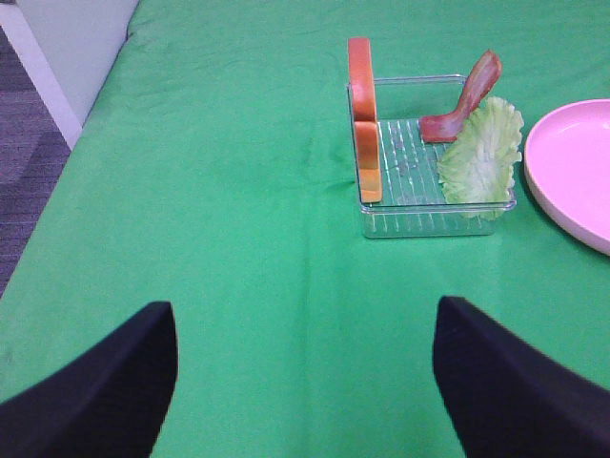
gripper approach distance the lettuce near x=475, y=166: 35 cm
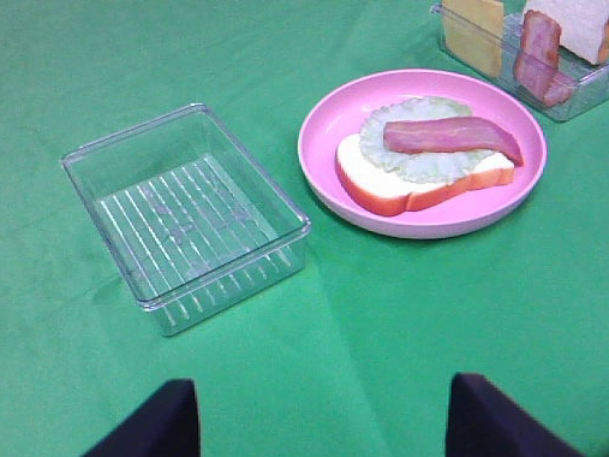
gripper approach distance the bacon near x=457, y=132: 42 cm
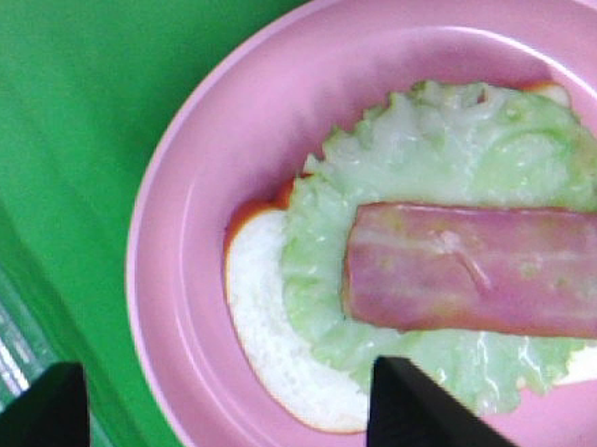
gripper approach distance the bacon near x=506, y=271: 10 cm
